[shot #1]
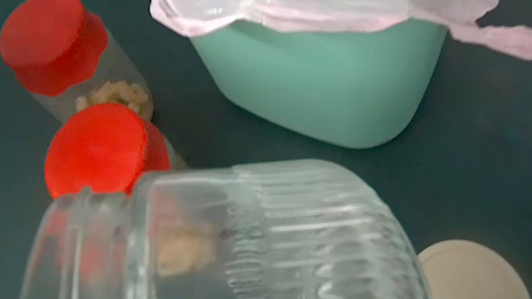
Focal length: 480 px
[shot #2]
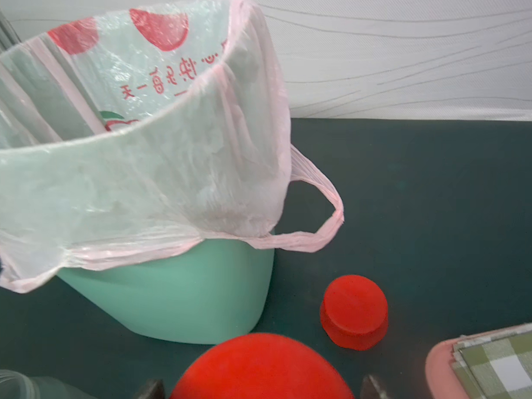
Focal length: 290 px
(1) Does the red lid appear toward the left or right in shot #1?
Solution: Left
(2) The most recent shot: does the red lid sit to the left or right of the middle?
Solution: Right
